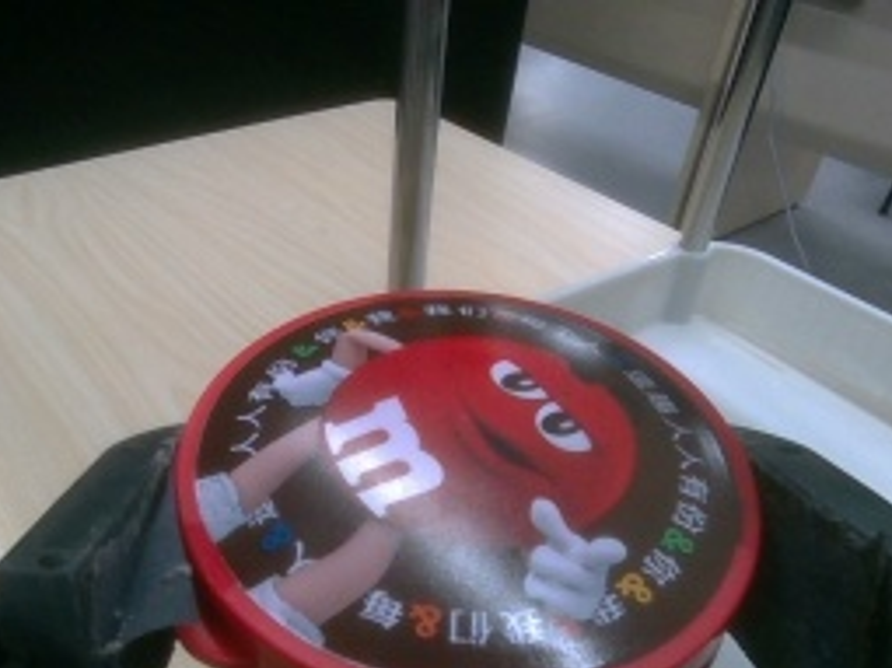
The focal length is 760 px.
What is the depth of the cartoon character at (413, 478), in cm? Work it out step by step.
Actual size: about 4.6 cm
Edges: (201, 498), (629, 459)
Apparent size = sqrt((629 - 201)^2 + (498 - 459)^2) = 430 px
Depth = focal length * actual size / apparent size = 760 * 4.6 / 430 = 8.1 cm
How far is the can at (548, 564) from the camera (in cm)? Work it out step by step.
Actual size: about 5.4 cm
Edges: (194, 564), (753, 564)
Apparent size = 753 - 194 = 559 px
Depth = focal length * actual size / apparent size = 760 * 5.4 / 559 = 7.3 cm
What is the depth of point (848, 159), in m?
1.492
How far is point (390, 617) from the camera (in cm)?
6.7
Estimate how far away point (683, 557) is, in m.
0.073
